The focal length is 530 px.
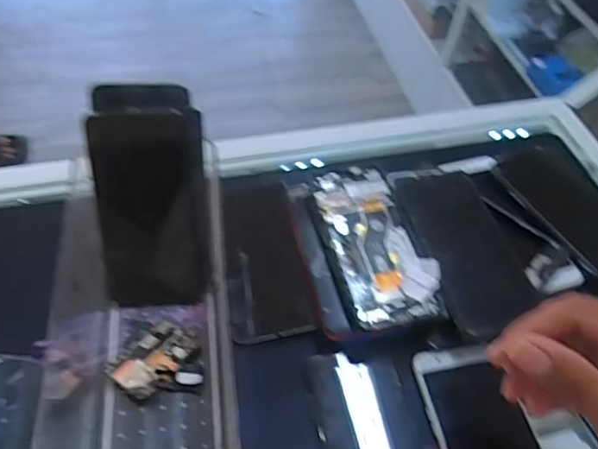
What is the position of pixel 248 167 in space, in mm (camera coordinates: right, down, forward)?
(-57, -64, 593)

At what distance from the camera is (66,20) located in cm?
231.0

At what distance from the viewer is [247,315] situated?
1.423 feet

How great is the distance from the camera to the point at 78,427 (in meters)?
0.39

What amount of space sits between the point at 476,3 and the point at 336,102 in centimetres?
63.4

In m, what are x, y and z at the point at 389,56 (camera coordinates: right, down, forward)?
(0.378, -0.699, 2.213)

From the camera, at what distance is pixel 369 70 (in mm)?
2158

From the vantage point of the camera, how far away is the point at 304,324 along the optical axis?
1.402ft

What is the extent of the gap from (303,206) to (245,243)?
6.1 cm

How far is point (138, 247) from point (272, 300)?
0.12m

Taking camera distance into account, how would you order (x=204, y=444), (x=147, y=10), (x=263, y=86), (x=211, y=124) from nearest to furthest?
(x=204, y=444) < (x=211, y=124) < (x=263, y=86) < (x=147, y=10)

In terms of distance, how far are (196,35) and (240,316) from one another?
2.11 meters

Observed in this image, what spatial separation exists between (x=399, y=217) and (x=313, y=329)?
0.409 ft

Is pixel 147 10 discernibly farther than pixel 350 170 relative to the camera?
Yes

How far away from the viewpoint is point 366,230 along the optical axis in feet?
1.48

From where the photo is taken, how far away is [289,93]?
2.09 metres

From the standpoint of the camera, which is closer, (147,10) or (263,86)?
(263,86)

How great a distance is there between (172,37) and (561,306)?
2.30 metres

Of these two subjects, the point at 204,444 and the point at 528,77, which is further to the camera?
the point at 528,77

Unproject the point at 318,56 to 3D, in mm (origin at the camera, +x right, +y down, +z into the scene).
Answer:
(83, -701, 2226)

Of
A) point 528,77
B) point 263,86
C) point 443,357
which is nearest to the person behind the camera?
point 443,357

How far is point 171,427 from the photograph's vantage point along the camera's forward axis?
0.39m

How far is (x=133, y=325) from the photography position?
0.44 meters
